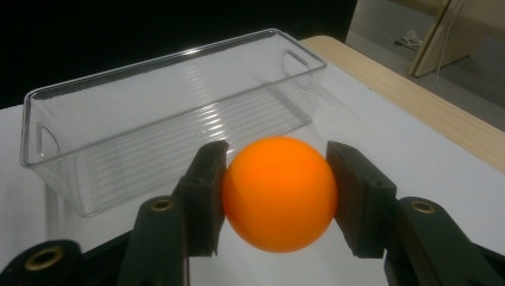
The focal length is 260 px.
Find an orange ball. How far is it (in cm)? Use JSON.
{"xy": [279, 185], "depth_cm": 7.1}
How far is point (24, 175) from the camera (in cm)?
25.1
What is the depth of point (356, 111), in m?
0.31
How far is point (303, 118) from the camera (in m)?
0.29
